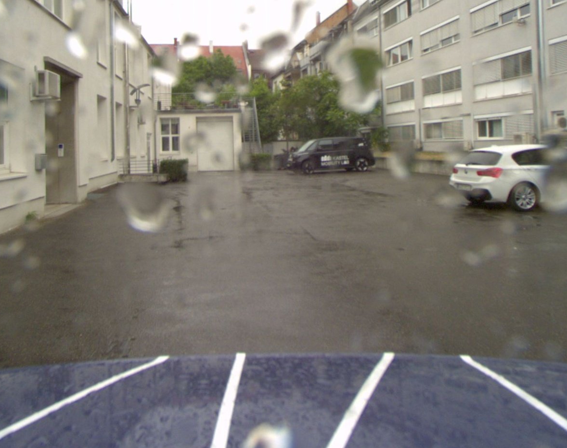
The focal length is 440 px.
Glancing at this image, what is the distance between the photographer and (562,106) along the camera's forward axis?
20.0 m

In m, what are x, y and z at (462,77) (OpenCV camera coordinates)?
(10.63, -8.78, 26.17)

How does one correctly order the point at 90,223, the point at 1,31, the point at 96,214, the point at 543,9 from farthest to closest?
the point at 543,9 → the point at 96,214 → the point at 90,223 → the point at 1,31

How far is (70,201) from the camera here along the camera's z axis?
11.4 metres

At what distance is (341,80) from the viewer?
35.3 metres

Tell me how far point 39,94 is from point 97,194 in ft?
23.6

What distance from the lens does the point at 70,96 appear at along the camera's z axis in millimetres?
10878

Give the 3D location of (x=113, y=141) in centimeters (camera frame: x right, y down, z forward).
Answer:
(-683, -327, 1675)

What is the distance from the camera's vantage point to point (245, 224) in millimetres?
9711

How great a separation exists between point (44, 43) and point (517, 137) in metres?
21.5

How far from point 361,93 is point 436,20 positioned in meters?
8.44

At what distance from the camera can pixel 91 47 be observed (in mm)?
13654

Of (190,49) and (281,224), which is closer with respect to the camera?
(281,224)

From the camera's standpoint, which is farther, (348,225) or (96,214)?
(96,214)

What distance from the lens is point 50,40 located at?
897 centimetres

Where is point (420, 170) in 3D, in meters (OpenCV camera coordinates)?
(6.46, -2.67, 21.48)

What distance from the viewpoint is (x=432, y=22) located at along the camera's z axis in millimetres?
27915

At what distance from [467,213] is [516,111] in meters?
15.0

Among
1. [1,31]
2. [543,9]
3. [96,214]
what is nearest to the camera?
[1,31]

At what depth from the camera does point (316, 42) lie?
50092mm

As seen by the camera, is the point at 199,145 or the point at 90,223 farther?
the point at 199,145

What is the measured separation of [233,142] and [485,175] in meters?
20.9

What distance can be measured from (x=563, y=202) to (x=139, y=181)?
13513 millimetres
